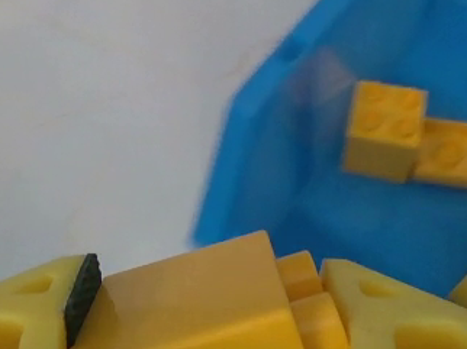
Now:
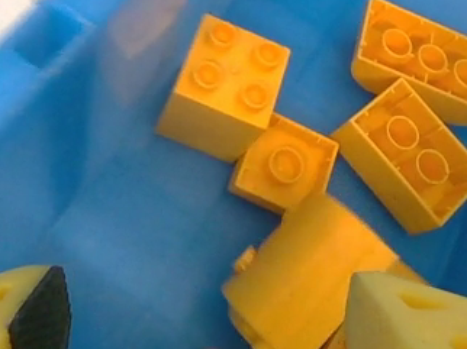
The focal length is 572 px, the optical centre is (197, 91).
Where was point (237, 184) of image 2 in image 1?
[419, 166]
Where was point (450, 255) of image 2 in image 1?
out of view
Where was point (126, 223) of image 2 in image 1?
[343, 200]
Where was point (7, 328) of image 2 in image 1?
on the gripper
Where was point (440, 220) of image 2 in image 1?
out of view
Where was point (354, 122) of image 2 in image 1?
out of view
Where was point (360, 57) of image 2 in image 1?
out of view
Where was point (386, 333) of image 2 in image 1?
on the gripper
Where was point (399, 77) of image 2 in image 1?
out of view
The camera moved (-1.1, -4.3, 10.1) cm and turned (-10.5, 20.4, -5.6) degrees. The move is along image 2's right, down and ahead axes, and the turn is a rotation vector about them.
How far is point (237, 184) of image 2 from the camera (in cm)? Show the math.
Match in image 1: (419, 166)
Lens distortion: small
Without the rotation = (419, 166) rotated by (10.5, -20.4, 5.6) degrees = (201, 68)
Parallax in y = 68 − 184 = -116 px
Pixels from centre = 68 − 91 = -23 px
Depth = (focal length × move down − pixels from centre × move ahead) / parallax = (572 × (-4.3) − (-23) × 10.1) / (-116) = (-2459.6 − (-232.3)) / (-116) = -2227.3 / (-116) = 19.2 cm
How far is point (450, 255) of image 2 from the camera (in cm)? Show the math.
Match in image 1: out of view, so can't triangulate
Estimated depth ≈ 21.3 cm
